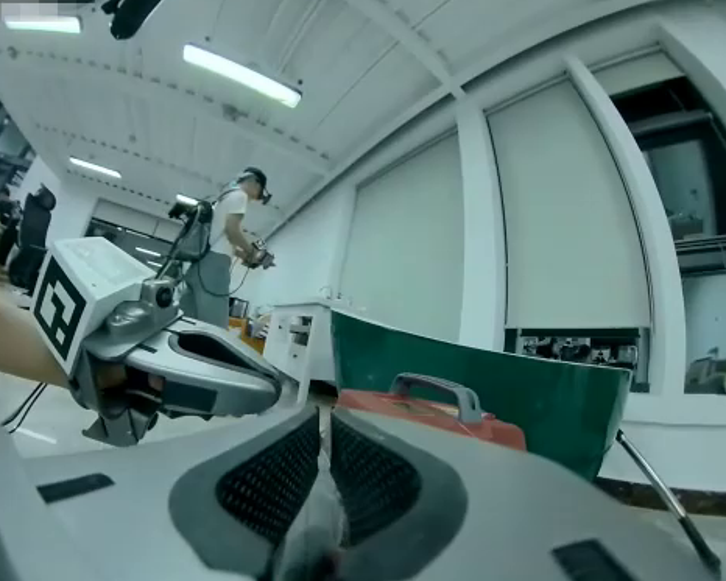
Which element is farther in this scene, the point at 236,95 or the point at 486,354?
the point at 236,95

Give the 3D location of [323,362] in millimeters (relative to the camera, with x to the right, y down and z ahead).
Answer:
(-284, 526, 1657)

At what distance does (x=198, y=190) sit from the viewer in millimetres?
3734

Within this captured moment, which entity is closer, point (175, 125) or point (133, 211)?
point (175, 125)

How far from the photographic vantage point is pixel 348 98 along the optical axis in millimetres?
2025

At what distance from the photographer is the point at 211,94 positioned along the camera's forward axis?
1.853 metres

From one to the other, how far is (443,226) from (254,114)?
246.5 cm

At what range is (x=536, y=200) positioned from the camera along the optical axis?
4.216 feet

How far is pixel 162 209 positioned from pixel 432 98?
560.9 cm

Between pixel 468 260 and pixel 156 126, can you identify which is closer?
pixel 468 260

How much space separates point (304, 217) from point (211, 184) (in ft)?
6.434

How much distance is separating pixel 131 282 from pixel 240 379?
0.368 feet

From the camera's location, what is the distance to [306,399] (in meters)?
1.517

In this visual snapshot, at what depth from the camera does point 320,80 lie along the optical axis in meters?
1.822

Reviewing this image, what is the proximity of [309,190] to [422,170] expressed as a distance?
6.504 feet

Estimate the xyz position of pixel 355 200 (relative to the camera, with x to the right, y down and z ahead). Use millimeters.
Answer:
(-73, -1160, 2919)

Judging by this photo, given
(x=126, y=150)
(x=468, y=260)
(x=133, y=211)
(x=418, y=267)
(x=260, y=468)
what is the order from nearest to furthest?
(x=260, y=468), (x=468, y=260), (x=418, y=267), (x=126, y=150), (x=133, y=211)

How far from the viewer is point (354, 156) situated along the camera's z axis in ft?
8.514

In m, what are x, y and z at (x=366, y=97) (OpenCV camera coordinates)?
(0.094, -1.933, 1.995)

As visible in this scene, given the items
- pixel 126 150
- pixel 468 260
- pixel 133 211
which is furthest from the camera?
pixel 133 211

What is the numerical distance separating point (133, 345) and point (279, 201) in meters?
4.590

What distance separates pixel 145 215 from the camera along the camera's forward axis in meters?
3.889

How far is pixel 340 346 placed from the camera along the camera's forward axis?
3.002 feet
